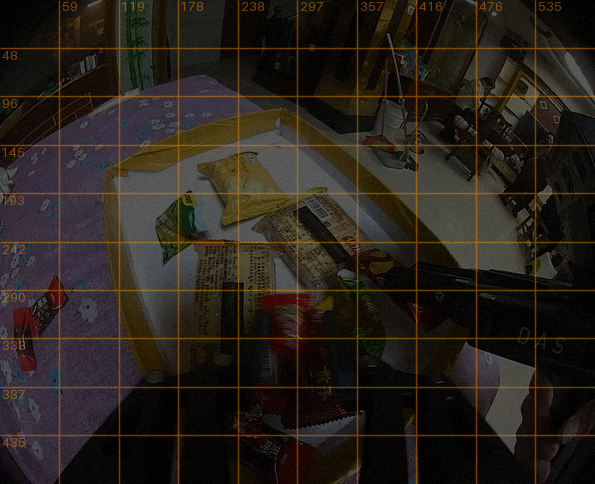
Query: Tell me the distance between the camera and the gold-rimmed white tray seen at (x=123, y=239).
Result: 6.5 inches
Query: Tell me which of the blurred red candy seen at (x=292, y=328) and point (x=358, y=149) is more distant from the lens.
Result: point (x=358, y=149)
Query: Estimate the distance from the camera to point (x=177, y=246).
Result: 6.8 inches
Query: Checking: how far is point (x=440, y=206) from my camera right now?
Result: 62.5 inches
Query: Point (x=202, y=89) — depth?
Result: 14.8 inches
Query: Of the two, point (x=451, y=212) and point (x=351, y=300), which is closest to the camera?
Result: point (x=351, y=300)
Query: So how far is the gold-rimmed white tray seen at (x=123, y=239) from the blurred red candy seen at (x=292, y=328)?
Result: 6.8 inches
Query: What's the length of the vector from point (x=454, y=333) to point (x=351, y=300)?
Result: 3.9 inches
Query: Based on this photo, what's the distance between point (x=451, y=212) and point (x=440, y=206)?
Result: 5.2 inches
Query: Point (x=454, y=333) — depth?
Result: 5.7 inches
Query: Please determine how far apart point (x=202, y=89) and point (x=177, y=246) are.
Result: 16.9 inches
